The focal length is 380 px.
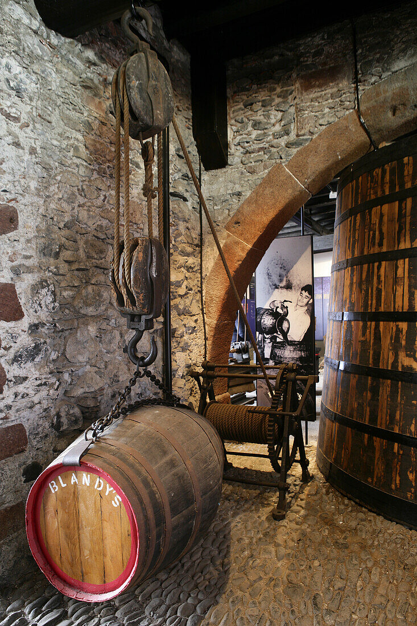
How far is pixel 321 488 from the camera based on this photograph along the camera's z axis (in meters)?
2.68

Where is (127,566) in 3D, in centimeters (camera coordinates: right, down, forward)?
(-30, 93, 139)

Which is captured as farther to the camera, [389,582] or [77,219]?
[77,219]

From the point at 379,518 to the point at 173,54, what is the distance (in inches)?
148

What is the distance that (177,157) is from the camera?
10.4 ft

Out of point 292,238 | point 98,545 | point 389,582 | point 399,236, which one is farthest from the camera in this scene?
point 292,238

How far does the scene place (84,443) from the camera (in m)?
1.52

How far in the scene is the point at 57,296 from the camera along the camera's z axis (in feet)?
7.13

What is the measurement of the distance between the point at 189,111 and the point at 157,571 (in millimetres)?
3347

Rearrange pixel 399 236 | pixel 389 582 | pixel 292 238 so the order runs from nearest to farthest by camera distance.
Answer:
pixel 389 582 < pixel 399 236 < pixel 292 238

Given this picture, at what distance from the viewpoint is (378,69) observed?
9.24 feet

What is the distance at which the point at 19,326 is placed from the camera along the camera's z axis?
6.48ft

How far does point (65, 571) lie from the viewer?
1.48 meters

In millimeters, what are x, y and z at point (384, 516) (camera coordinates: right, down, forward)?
(1038, 1200, 2232)

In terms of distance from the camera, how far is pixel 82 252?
2336 millimetres

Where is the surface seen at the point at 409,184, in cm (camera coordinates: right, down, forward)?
(118, -75, 221)

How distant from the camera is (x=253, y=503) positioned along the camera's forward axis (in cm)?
258

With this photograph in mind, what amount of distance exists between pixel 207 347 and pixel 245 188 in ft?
4.75

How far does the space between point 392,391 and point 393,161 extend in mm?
1376

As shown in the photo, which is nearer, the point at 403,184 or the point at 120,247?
the point at 120,247

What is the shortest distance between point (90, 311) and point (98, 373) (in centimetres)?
40

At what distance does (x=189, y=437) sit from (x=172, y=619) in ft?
2.40

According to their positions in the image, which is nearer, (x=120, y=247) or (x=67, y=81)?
(x=120, y=247)
